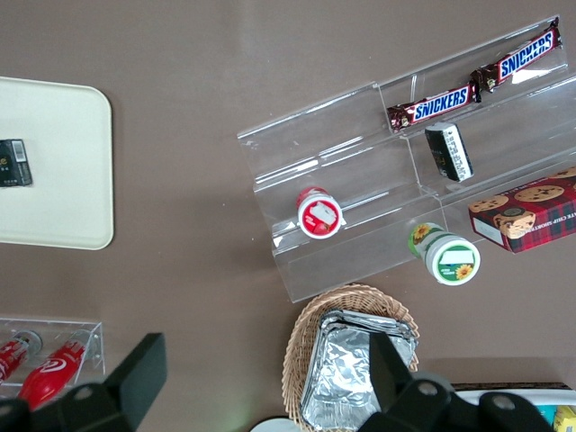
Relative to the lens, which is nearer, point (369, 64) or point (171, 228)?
point (369, 64)

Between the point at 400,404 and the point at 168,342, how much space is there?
0.633 m

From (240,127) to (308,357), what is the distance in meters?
0.413

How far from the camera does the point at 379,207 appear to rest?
0.589 metres

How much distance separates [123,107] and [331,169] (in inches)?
13.19

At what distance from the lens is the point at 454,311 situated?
2.119 ft

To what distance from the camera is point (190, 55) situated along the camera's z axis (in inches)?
20.96

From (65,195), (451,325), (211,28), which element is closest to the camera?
(211,28)

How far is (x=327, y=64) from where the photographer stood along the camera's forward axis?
540mm

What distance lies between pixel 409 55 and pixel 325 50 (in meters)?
0.128

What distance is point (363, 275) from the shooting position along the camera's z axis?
0.486m

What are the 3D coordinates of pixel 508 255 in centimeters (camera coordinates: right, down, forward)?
(37.2, 7.2, 62.1)

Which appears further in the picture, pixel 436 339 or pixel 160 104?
pixel 436 339

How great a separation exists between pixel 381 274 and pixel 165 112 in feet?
1.457

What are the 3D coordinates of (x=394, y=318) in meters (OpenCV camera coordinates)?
(0.169, 0.175, 0.596)

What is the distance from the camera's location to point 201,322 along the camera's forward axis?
0.641m

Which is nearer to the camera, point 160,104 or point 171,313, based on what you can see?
point 160,104

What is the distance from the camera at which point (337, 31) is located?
52.9 centimetres

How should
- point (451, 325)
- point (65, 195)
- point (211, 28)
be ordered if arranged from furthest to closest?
point (451, 325)
point (65, 195)
point (211, 28)

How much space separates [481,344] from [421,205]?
322mm

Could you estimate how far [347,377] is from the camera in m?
0.570

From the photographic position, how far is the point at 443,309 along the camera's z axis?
64.4 centimetres

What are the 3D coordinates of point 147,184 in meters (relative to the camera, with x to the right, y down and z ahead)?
(-0.237, -0.046, 0.580)
